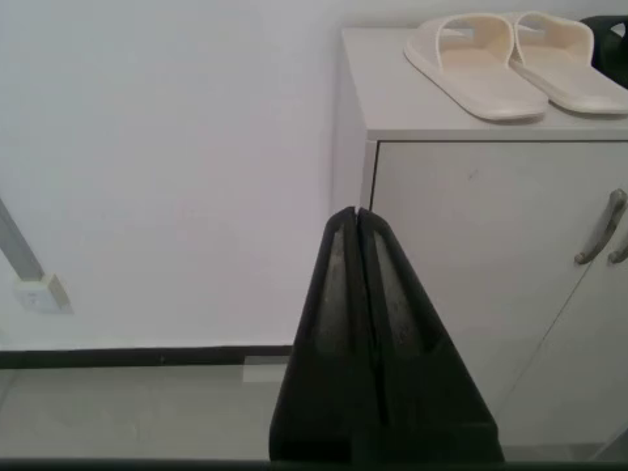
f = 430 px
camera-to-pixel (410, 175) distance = 308 millimeters.
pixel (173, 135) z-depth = 539 millimeters.
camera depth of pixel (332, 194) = 592 millimeters.
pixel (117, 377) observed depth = 811 millimeters.
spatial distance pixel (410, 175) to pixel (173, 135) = 348 millimeters.
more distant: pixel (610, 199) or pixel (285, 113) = Pixel (285, 113).
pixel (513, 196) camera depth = 329 millimeters.
